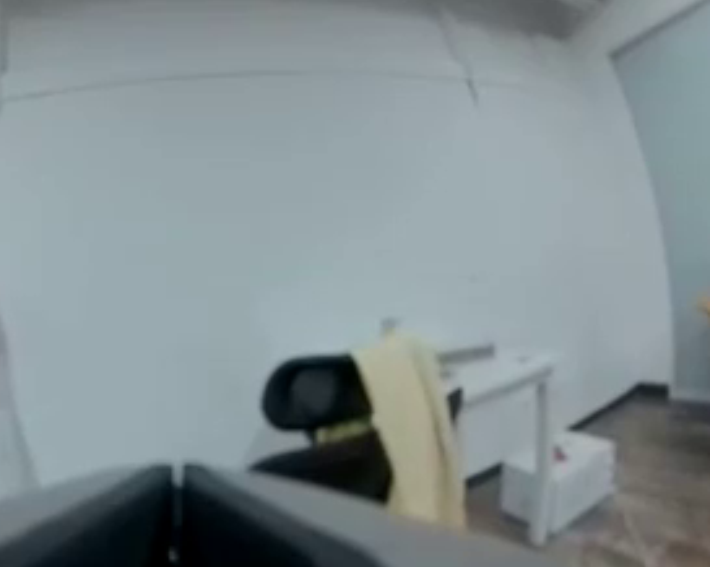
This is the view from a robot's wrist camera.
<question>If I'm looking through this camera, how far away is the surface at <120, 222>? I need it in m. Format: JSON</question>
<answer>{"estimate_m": 1.32}</answer>
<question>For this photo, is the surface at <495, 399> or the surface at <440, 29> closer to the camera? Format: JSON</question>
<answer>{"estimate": "surface at <495, 399>"}</answer>
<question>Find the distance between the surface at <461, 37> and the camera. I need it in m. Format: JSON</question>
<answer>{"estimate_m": 2.39}</answer>
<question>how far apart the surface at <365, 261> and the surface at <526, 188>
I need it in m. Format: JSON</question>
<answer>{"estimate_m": 1.23}</answer>
